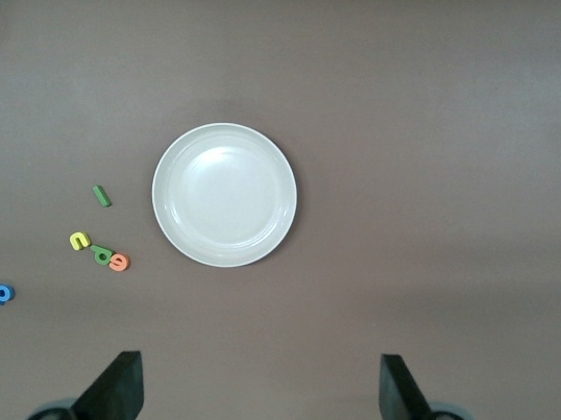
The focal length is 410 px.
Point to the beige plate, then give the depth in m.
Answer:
(223, 195), 0.576 m

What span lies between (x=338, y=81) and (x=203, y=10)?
0.674 feet

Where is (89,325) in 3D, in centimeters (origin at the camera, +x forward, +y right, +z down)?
(61.8, -29.2, 17.7)

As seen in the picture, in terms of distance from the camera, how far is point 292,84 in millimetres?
555

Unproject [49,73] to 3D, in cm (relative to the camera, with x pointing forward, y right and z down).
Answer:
(57.1, -32.3, -19.1)

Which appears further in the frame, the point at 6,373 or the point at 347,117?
the point at 6,373

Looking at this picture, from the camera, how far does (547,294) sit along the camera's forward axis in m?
0.572

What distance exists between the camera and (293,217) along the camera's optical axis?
555mm

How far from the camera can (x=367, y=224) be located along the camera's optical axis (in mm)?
574

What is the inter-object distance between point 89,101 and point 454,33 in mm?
510

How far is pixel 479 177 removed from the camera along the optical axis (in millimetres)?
557

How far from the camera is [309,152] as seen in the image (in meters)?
0.566

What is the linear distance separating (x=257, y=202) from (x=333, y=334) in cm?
22.6

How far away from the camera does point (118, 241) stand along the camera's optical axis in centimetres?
59.8

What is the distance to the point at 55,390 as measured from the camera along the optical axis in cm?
63.6

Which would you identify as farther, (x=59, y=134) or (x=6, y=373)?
(x=6, y=373)

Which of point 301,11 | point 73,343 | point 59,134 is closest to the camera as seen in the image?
point 301,11

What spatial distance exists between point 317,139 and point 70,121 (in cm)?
35.1
